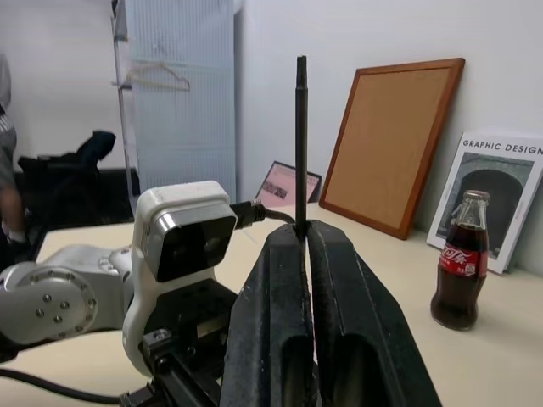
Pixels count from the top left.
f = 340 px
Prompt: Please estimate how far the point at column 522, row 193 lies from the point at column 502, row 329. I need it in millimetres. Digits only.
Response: 253

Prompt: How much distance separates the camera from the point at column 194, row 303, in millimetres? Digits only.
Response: 182

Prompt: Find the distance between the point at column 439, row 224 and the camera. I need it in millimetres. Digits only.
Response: 663

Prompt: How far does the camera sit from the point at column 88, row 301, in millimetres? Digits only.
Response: 210

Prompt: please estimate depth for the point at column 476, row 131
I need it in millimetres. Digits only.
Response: 644

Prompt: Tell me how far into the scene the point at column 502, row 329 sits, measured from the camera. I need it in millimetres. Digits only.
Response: 428

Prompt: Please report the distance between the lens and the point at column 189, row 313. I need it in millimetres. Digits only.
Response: 175

